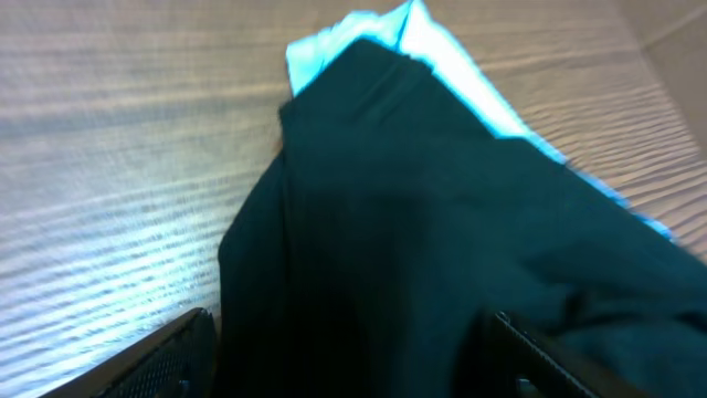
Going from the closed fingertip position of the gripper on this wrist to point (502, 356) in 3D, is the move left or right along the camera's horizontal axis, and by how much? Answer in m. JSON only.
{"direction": "right", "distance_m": 0.037}

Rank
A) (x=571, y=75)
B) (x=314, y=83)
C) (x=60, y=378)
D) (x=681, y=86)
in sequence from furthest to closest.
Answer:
(x=681, y=86)
(x=571, y=75)
(x=314, y=83)
(x=60, y=378)

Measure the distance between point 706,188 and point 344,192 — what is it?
0.870 feet

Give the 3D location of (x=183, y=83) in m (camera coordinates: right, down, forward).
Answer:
(-0.063, -0.043, 0.134)

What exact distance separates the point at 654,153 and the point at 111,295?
30.0 centimetres

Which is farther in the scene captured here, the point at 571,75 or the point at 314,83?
the point at 571,75

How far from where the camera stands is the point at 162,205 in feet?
0.391

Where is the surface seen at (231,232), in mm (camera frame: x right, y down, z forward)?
(-41, 12, 123)

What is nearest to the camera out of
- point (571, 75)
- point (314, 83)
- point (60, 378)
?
point (60, 378)

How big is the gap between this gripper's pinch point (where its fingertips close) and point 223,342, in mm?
44

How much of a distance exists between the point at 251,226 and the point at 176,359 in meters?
0.054

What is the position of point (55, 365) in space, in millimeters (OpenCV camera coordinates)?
(-81, 46, 97)

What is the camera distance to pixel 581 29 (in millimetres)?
245

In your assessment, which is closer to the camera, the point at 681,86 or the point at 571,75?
the point at 571,75

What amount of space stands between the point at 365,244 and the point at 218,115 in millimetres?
74

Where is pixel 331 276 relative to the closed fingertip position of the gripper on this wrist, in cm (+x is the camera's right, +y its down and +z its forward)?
(-0.6, -1.0, 1.8)

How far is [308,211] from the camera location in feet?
0.397

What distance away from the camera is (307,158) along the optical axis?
0.128 meters

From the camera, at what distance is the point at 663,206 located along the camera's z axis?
0.214 m

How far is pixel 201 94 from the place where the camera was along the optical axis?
135 mm

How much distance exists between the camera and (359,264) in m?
0.112

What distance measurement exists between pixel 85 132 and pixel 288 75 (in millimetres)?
76

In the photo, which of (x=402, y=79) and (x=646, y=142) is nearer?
(x=402, y=79)

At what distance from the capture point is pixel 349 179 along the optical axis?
0.410ft

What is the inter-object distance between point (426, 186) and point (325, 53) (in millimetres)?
73

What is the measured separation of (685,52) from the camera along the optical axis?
0.846ft

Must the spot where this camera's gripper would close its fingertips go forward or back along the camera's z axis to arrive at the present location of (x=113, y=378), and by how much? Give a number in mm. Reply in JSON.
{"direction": "back", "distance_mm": 36}
